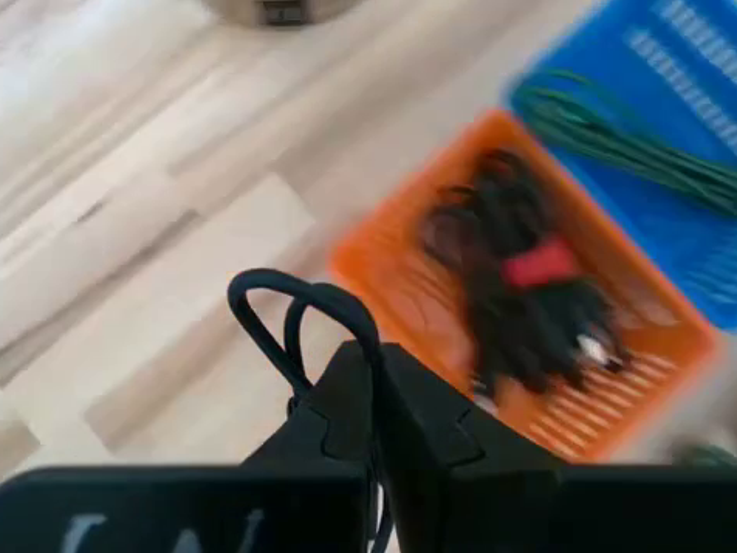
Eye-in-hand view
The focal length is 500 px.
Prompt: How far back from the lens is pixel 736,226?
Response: 30.2 centimetres

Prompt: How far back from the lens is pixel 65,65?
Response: 29.0 centimetres

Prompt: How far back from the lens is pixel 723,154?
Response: 30.4 centimetres

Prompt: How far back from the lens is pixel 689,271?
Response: 29.4 centimetres

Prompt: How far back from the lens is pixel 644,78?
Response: 30.6 centimetres

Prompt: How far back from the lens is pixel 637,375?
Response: 25.5 centimetres

